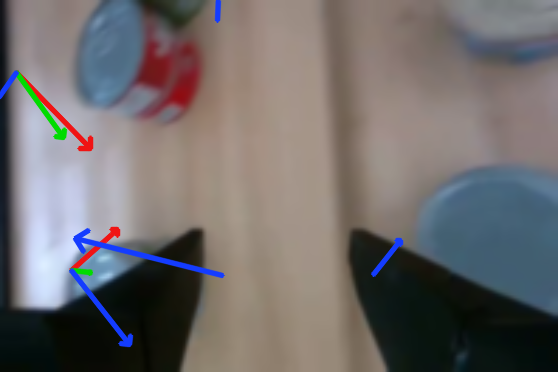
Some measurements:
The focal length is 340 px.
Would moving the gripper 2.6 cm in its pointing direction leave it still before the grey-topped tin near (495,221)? yes
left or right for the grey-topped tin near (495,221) right
